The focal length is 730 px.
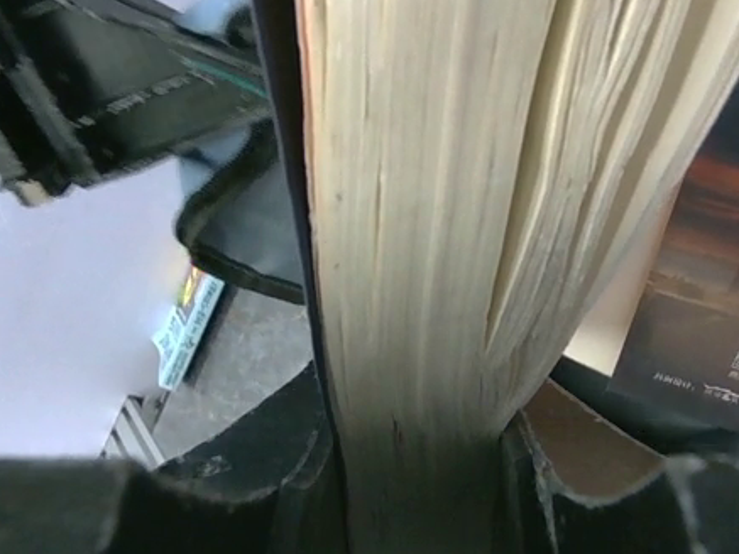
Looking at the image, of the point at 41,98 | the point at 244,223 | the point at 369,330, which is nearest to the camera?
the point at 369,330

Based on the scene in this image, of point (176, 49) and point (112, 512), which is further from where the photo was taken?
point (176, 49)

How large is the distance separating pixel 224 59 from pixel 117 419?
0.727m

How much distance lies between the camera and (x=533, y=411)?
0.093m

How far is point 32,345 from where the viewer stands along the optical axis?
82.3 cm

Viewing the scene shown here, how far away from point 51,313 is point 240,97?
2.070 feet

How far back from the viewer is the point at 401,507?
100mm

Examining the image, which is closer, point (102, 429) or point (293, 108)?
point (293, 108)

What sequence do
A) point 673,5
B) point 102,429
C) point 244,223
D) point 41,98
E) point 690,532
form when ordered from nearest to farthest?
point 690,532 → point 673,5 → point 41,98 → point 244,223 → point 102,429

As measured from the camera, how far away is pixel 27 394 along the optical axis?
84.1 centimetres

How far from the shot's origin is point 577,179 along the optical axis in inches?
2.92

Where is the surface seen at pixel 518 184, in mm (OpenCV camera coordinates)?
(16, -10, 75)

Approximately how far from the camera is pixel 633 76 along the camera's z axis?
2.71 inches

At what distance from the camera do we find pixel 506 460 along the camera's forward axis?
3.44 inches

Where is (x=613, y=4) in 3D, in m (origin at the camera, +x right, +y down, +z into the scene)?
(0.022, -0.025, 0.064)

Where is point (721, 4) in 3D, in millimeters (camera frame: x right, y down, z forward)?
(33, -25, 64)

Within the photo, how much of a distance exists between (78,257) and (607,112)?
81.4cm

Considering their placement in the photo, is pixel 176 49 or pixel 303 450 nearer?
pixel 303 450

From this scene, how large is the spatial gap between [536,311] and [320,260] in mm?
25

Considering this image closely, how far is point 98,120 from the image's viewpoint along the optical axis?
10.59 inches

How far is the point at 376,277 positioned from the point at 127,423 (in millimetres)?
862

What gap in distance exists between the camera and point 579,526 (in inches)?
1.92

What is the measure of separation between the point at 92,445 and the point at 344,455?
2.914 feet
